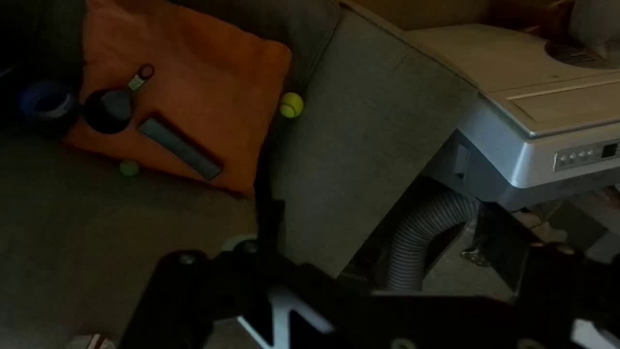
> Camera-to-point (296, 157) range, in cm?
89.4 centimeters.
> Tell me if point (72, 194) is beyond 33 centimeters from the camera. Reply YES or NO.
YES.
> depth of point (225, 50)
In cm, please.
71.6 centimeters.
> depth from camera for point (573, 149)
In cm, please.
73.2 centimeters.
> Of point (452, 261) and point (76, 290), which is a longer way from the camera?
Point (452, 261).
